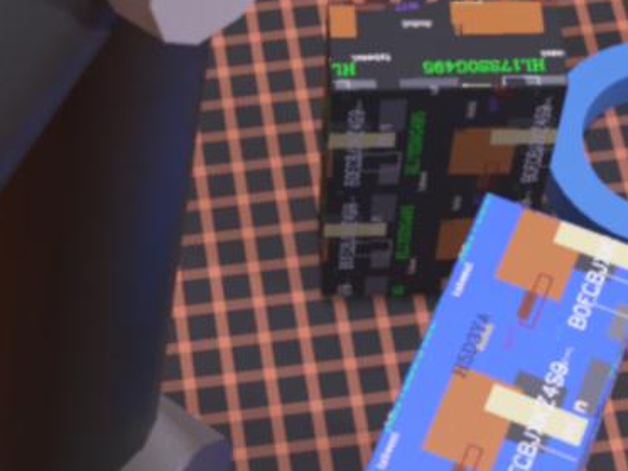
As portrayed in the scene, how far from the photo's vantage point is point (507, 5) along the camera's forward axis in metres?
0.793

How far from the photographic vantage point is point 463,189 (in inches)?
33.17

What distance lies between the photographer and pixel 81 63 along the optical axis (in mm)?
465

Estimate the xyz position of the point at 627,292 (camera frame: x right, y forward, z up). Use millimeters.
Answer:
(103, 679, -19)

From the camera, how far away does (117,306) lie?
0.576 m

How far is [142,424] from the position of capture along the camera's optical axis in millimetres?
643

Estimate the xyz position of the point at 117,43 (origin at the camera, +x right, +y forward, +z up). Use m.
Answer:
(-0.047, 0.489, 0.046)

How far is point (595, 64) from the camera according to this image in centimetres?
95.8

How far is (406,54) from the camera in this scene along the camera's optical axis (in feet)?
2.563

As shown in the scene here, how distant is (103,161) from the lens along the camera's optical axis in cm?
52.2

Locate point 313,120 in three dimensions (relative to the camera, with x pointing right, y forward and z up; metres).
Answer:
(0.000, 0.968, 0.055)

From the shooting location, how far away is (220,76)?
979mm
